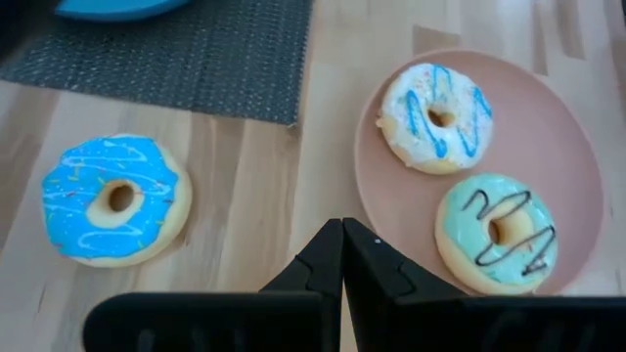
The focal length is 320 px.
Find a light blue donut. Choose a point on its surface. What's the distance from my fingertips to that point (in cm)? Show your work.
Where the fingertips would meet: pixel (344, 235), depth ≈ 11.0 cm
Light blue donut: pixel (108, 159), depth ≈ 19.3 cm
Forward = object depth − fingertip depth = 19.3 − 11.0 = 8.3 cm
Right of the fingertips ≈ -13.7 cm
Down from the fingertips ≈ -3.2 cm
Straight-line distance = √(forward² + right² + down²) = √(8.3² + (-13.7)² + (-3.2)²) = 16.3 cm
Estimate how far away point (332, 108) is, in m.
0.268
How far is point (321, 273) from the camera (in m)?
0.067
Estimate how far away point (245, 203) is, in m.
0.231
